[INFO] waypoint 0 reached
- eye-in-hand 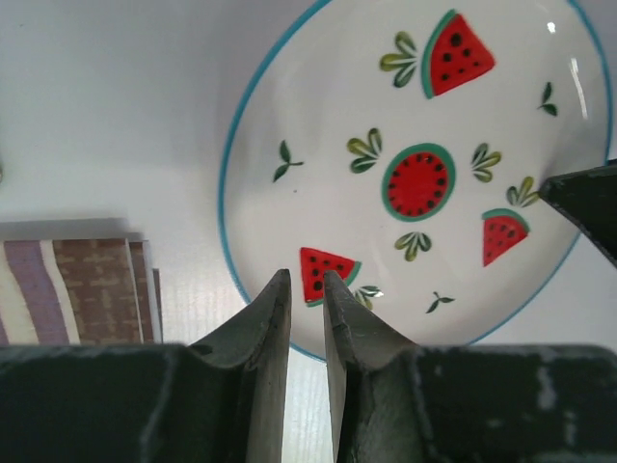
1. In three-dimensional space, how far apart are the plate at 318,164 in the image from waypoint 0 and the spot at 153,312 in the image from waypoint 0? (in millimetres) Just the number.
110
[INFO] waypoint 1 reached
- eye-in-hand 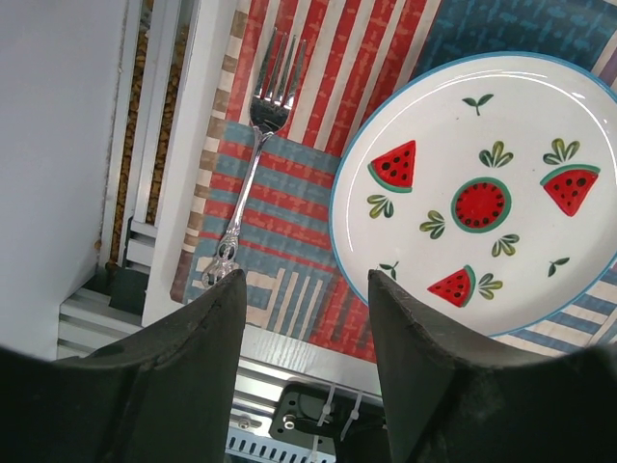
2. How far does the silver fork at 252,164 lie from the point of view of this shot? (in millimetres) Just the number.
261
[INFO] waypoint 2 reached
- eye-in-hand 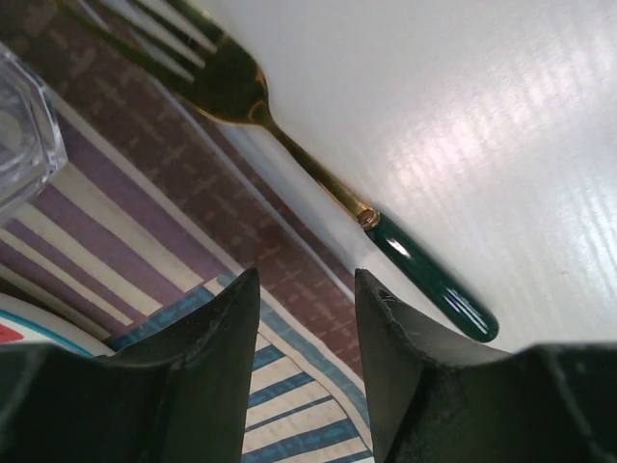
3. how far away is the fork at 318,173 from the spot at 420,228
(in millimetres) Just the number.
46
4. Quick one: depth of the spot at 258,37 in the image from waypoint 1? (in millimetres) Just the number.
229
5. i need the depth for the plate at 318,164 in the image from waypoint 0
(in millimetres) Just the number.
177
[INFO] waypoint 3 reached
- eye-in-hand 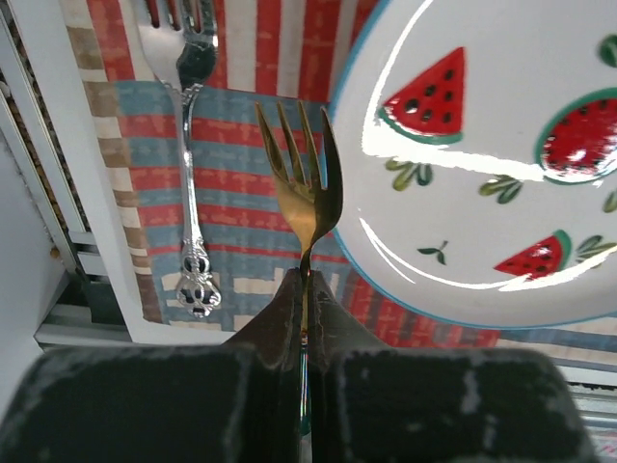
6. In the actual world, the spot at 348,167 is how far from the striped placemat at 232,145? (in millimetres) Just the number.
51
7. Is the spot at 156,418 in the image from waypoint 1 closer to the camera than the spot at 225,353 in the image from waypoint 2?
yes
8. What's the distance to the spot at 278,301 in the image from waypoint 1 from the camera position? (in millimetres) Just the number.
310
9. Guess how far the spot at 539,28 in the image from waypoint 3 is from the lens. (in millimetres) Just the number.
121
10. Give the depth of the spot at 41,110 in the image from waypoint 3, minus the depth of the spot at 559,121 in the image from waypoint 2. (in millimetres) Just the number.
59
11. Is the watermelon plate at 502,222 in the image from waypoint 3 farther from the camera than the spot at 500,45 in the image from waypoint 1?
no
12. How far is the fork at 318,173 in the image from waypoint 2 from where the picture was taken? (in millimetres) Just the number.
133
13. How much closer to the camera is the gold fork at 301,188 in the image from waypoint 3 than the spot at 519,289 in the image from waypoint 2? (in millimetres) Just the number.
31
